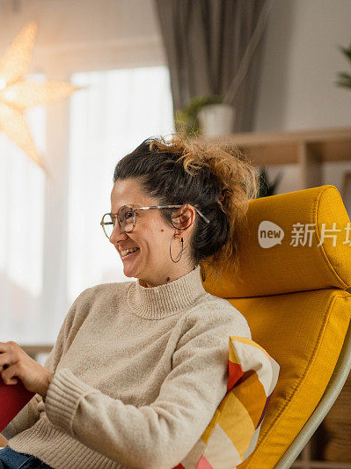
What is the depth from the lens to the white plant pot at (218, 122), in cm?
281.8
